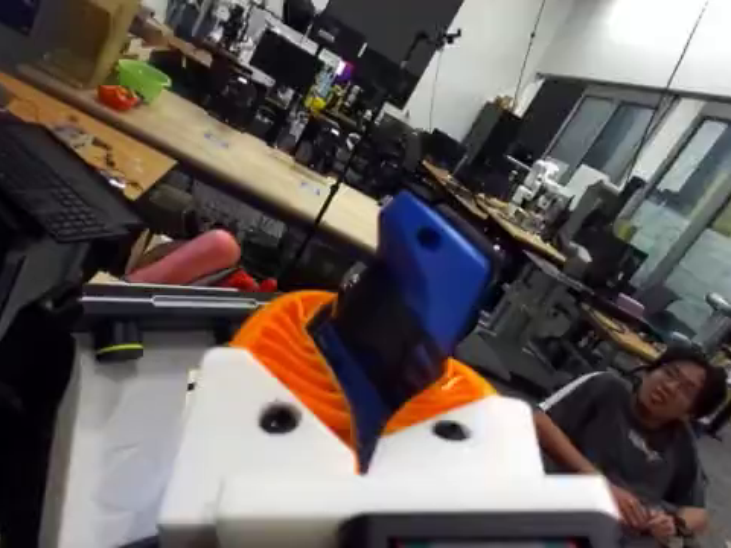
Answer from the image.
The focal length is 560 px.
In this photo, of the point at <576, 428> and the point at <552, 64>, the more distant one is the point at <552, 64>.
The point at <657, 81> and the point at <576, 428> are 5.29 meters apart.
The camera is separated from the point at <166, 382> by 0.27 meters.
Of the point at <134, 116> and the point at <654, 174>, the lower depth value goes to the point at <134, 116>.
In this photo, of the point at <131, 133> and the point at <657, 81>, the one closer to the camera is the point at <131, 133>.
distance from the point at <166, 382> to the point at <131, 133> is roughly 2.09 meters
